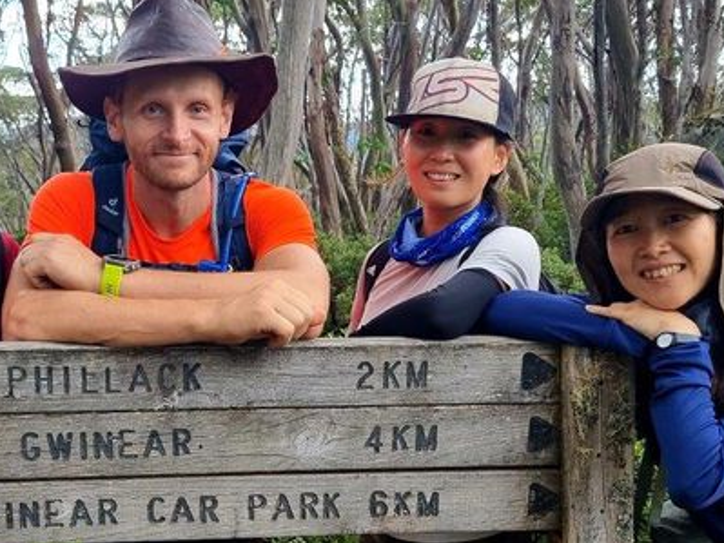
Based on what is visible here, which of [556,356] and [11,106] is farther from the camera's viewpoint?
[11,106]

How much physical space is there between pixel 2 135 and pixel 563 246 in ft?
77.6

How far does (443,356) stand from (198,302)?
0.44m

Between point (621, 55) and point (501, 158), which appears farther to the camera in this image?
point (621, 55)

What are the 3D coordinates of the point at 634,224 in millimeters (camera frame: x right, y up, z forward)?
(479, 82, 1650)

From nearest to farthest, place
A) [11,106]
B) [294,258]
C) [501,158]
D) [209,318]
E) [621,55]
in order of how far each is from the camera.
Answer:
[209,318]
[294,258]
[501,158]
[621,55]
[11,106]

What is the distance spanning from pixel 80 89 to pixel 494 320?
3.19 ft

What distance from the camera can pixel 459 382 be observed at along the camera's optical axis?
5.27 feet

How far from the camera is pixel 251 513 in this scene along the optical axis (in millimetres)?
1579

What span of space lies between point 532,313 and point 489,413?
196mm

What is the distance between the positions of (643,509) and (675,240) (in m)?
0.82

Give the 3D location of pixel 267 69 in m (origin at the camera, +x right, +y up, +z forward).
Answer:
(-0.20, 0.42, 1.91)

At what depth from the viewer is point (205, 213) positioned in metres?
1.88

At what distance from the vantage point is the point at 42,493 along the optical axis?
1.51 m

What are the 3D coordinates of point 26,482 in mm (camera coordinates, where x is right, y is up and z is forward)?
(-586, -368, 1505)

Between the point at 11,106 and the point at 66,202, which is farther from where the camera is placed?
the point at 11,106

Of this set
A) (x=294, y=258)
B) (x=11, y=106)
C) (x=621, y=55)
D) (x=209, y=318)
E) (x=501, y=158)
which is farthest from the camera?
(x=11, y=106)

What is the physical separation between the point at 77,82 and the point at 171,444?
79cm

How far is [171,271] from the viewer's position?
1640 millimetres

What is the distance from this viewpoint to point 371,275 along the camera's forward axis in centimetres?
221

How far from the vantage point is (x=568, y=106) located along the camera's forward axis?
693 cm

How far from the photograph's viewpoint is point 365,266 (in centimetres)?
222

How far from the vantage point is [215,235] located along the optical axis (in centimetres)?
186
